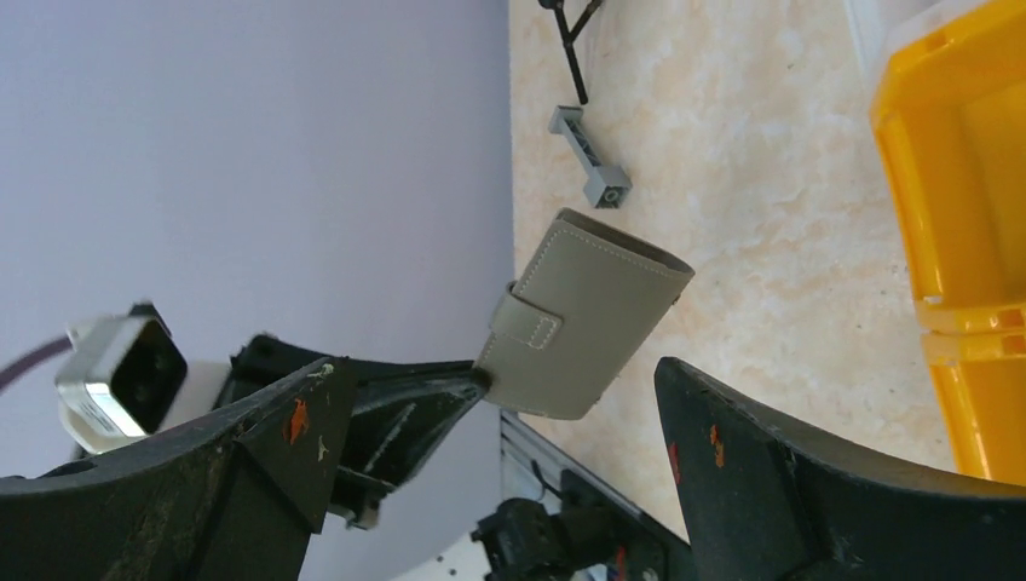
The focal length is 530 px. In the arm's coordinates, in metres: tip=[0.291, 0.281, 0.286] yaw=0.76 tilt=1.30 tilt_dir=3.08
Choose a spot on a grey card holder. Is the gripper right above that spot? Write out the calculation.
Grey card holder: at (589, 299)
Spot straight below the gripper: (934, 327)
Offset right in the image ≈ -0.061 m
Offset up in the image ≈ 0.011 m
Image right, in the arm's axes = (cos(yaw), sin(yaw)) = (cos(0.76), sin(0.76)) = (0.725, 0.689)
Image up, in the arm's axes = (-sin(yaw), cos(yaw)) = (-0.689, 0.725)
Move = offset right × image right + offset up × image up = -0.061 × (0.725, 0.689) + 0.011 × (-0.689, 0.725) = (-0.052, -0.034) m
New position = tip + move = (0.291, 0.281) + (-0.052, -0.034) = (0.239, 0.247) m
Length of the move = √((-0.052)² + (-0.034)²) = 0.062 m
Lined up (within 0.02 m)? 0.062 ≥ 0.02, so no
